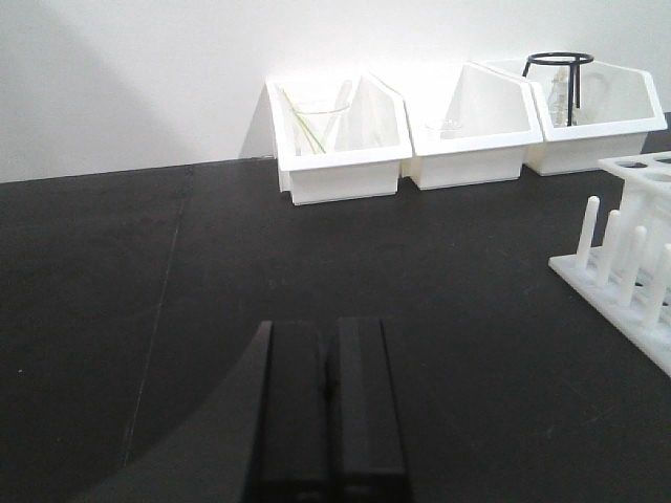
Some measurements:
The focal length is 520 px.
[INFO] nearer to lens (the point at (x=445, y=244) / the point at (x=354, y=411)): point at (x=354, y=411)
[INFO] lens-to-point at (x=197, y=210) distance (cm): 64.4
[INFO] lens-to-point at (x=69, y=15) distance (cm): 69.3
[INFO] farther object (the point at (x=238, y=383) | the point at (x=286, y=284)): point at (x=286, y=284)
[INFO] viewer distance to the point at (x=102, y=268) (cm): 52.6
